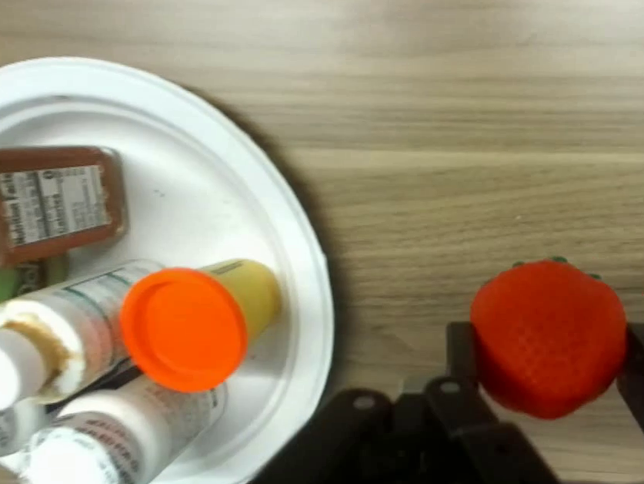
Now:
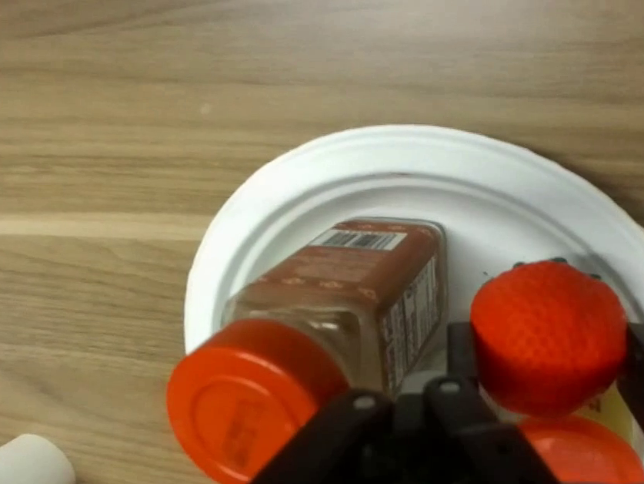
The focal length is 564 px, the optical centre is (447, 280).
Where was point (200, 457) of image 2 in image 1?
out of view
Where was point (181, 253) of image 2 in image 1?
out of view
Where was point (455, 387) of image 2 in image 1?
on the gripper
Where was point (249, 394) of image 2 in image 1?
out of view
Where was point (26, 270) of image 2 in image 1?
out of view
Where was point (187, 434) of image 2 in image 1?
out of view
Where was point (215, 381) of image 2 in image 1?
out of view
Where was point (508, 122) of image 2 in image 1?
[158, 64]
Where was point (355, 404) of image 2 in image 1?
on the gripper
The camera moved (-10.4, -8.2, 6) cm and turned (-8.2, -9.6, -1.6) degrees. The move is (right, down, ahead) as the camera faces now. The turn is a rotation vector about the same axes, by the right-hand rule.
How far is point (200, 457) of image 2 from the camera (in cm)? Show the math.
In image 1: out of view, so can't triangulate
Estimated depth ≈ 13.8 cm
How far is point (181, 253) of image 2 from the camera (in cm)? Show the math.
In image 1: out of view, so can't triangulate
Estimated depth ≈ 25.4 cm
